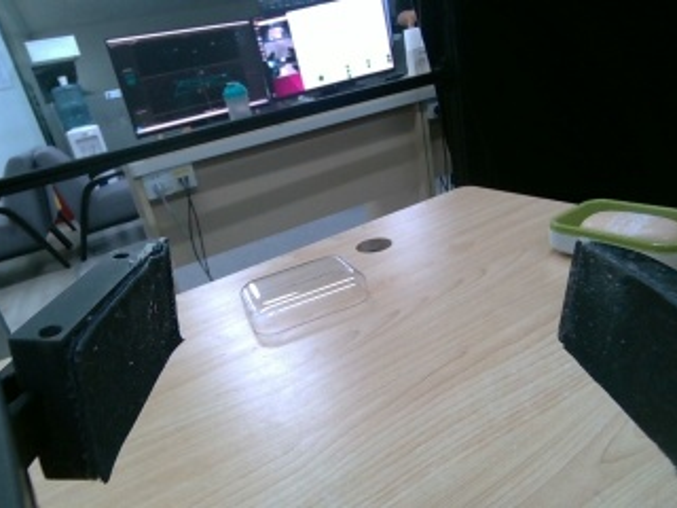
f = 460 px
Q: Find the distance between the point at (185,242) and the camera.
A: 135.2 cm
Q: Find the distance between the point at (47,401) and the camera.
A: 6.4 cm
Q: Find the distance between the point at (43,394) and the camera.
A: 6.4 cm
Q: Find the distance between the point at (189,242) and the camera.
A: 135.6 cm
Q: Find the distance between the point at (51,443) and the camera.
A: 6.6 cm
